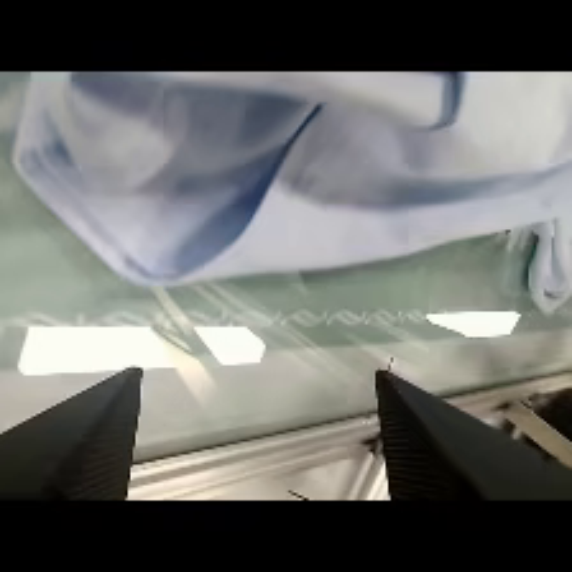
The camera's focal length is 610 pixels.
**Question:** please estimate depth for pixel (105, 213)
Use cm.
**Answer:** 22.2 cm

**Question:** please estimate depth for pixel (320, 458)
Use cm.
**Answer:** 39.4 cm

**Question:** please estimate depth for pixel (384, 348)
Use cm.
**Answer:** 39.1 cm

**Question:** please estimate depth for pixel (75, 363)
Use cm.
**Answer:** 24.1 cm

